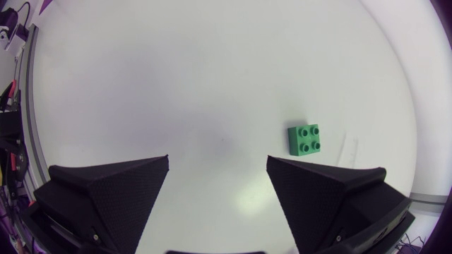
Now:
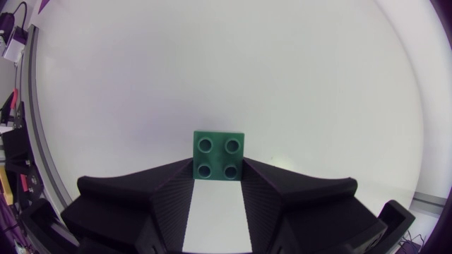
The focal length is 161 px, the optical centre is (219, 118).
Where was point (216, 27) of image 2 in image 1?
[179, 24]
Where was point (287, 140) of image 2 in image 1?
[239, 123]
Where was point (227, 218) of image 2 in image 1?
[179, 200]
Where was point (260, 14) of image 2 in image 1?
[221, 11]
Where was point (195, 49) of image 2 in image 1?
[159, 43]
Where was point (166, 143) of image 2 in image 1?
[127, 122]
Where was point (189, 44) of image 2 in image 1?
[154, 40]
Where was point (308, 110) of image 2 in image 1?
[264, 94]
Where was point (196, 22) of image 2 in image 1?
[163, 21]
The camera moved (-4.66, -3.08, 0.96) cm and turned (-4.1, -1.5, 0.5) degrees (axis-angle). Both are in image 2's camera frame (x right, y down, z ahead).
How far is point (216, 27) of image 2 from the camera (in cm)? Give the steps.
Match in image 1: (179, 24)
Lens distortion: too large to triangulate
Estimated depth ≈ 16.5 cm
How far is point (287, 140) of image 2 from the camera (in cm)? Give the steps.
Match in image 1: (239, 123)
Lens distortion: too large to triangulate
Estimated depth ≈ 15.9 cm
